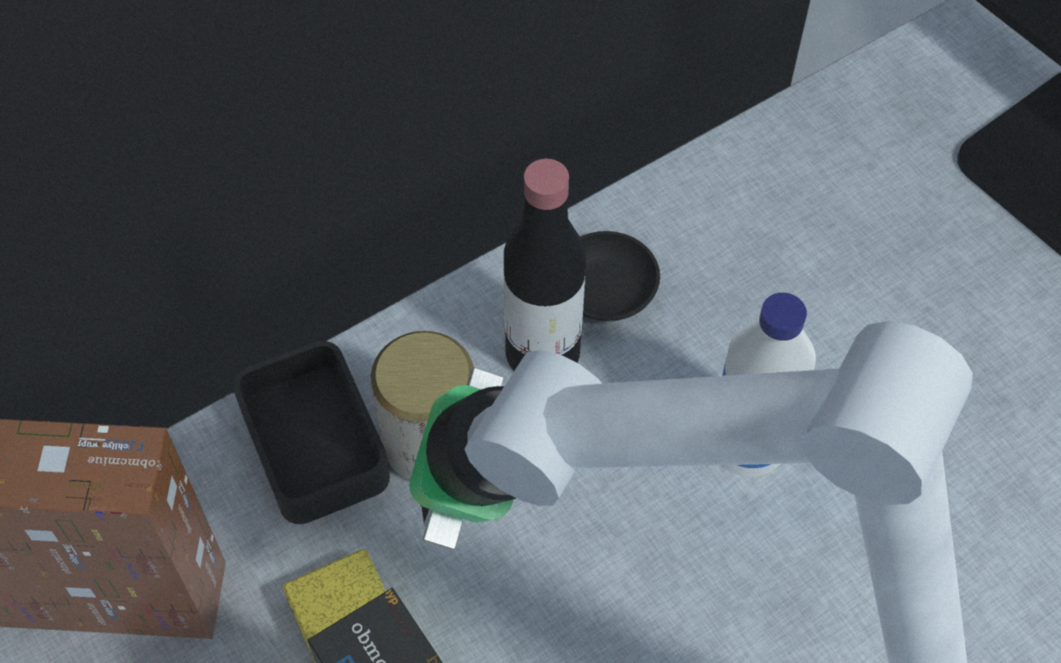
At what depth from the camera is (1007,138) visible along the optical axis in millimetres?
1301

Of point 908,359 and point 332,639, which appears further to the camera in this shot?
point 332,639

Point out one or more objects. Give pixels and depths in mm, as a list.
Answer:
- bottle (544, 270): 1057 mm

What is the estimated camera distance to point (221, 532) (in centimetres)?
111.9

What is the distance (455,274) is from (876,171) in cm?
37.7

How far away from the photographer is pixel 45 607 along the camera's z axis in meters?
1.040

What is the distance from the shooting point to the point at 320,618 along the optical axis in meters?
1.054

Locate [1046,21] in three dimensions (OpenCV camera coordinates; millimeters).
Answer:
(422, -253, 1227)

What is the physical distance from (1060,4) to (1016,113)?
133mm

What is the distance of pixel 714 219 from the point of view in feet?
4.162

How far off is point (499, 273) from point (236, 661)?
379mm

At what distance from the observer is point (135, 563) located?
3.143 ft

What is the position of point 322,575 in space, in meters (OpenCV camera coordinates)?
(-0.148, 0.174, 1.071)

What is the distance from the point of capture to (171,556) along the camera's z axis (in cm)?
95.1

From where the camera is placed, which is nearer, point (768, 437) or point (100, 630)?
point (768, 437)

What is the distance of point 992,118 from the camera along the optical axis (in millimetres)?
1326

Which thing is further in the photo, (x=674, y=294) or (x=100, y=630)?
(x=674, y=294)

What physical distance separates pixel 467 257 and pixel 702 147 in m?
0.687
